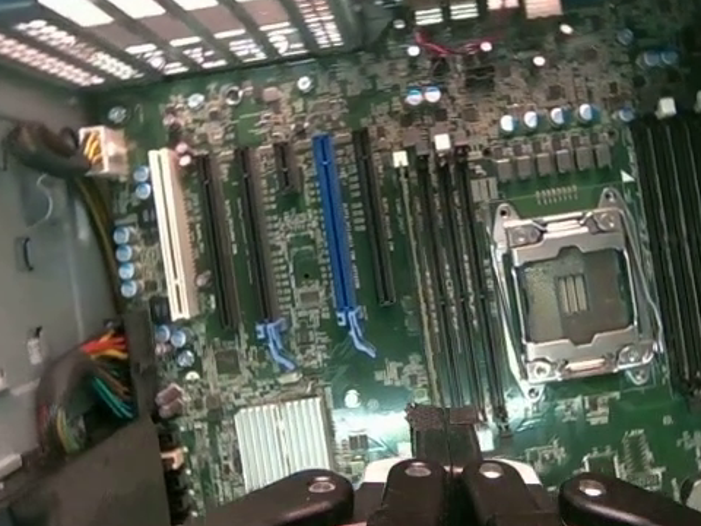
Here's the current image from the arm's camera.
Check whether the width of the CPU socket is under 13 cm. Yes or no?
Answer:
yes
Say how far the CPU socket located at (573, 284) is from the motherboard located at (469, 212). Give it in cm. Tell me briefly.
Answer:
Straight line: 6.5 cm.
